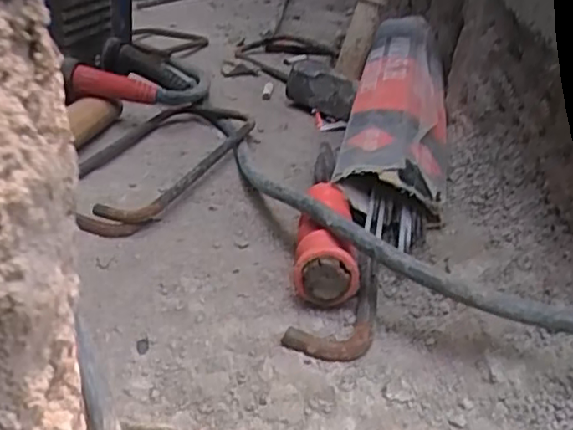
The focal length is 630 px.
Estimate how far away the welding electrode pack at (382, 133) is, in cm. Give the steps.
Edge pixels: (425, 19), (376, 235)
Real size ≈ 17.5 cm
Size in the image = √((425 − 376)² + (235 − 19)²) = 221 px
Depth = focal length × real size / size in the image = 630 × 17.5 / 221 = 49.9 cm
